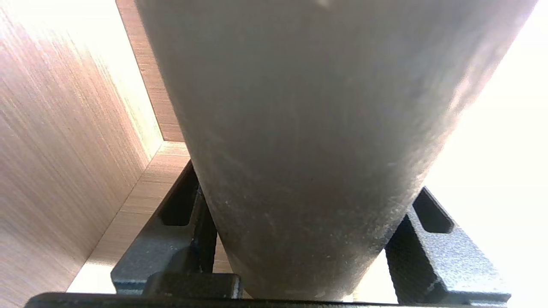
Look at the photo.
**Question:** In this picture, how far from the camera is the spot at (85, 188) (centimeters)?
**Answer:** 11.7 cm.

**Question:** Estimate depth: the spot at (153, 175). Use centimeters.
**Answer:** 16.2 cm.

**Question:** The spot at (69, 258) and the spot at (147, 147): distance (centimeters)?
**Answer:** 7.1 cm.

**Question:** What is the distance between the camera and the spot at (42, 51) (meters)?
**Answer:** 0.093 m.

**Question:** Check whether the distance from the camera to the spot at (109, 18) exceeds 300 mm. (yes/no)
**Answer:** No.

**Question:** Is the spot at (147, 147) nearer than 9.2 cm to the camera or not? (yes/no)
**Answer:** No.

